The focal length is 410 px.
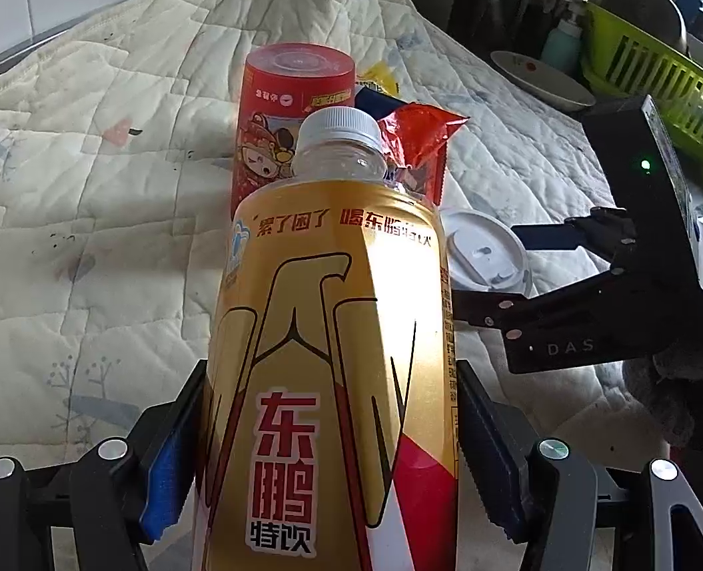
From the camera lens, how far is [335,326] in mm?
86

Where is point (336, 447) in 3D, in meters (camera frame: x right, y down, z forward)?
(-0.003, 0.031, 0.075)

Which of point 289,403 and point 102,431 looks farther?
point 102,431

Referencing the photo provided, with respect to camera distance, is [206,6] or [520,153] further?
[520,153]

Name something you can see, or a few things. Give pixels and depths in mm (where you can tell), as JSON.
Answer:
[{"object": "green dish rack", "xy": [671, 98]}, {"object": "lid", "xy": [484, 258], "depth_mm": 254}, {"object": "gold-and-red drink bottle", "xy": [331, 398], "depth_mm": 80}, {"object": "white plate", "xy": [538, 81]}]

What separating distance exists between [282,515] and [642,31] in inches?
28.27

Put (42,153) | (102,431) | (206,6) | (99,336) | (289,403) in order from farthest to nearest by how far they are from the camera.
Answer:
(206,6), (42,153), (99,336), (102,431), (289,403)

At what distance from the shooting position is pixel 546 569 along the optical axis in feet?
0.162

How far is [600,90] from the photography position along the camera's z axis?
0.534 meters

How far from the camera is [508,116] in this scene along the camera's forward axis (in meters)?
0.436

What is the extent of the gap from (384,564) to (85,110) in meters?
0.346

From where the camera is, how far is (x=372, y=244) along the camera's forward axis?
0.305 ft

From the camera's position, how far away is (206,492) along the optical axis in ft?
0.265

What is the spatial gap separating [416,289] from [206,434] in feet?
0.197

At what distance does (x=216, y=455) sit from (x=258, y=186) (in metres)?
0.157

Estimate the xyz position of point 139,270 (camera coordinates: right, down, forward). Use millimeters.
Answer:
(-128, -8, 225)

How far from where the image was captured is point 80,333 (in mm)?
191

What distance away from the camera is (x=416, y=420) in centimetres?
8.2
